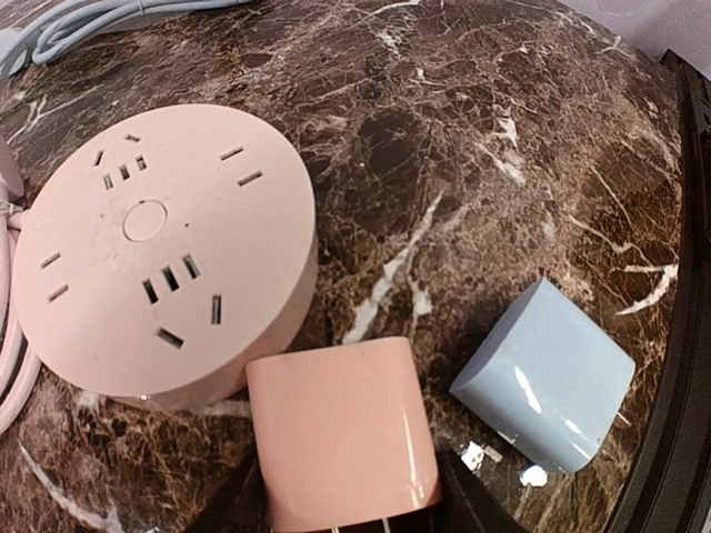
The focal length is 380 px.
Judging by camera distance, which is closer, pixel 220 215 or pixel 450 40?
pixel 220 215

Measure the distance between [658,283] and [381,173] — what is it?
13.5 cm

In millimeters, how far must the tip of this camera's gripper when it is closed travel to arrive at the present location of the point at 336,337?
41

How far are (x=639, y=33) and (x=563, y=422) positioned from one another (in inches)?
18.05

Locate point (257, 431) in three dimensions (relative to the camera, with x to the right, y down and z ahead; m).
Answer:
(-0.020, 0.037, 0.080)

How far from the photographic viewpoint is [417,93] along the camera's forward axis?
0.171 metres

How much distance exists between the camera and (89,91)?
0.553 feet

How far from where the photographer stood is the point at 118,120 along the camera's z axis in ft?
0.515

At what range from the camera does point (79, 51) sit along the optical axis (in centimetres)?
19.1

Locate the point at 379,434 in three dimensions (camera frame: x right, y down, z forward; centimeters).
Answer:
(0.7, 3.6, 7.8)

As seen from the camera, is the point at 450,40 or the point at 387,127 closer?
the point at 387,127

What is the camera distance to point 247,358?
0.089 m

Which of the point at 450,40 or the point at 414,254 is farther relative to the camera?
the point at 450,40

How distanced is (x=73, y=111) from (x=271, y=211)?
0.160 metres

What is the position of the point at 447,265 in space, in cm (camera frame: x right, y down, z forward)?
(3.5, -0.1, 13.0)

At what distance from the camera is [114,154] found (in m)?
0.109

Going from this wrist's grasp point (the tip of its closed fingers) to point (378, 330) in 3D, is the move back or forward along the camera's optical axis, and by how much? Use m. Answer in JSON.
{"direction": "forward", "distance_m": 0.026}

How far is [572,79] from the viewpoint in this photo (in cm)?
19.6

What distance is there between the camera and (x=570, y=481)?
9.7 centimetres

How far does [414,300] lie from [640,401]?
0.324ft

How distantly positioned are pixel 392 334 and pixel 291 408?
4.7cm

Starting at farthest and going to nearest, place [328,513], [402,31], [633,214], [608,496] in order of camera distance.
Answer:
[402,31] → [633,214] → [608,496] → [328,513]

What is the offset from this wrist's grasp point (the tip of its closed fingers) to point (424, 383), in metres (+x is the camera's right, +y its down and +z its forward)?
(0.021, -0.019, 0.019)

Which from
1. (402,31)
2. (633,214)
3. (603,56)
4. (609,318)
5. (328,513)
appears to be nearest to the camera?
(328,513)

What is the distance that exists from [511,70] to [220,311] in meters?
0.208

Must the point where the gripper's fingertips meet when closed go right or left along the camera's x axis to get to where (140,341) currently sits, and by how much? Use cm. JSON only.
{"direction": "left", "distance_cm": 5.3}

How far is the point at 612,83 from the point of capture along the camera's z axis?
0.203 metres
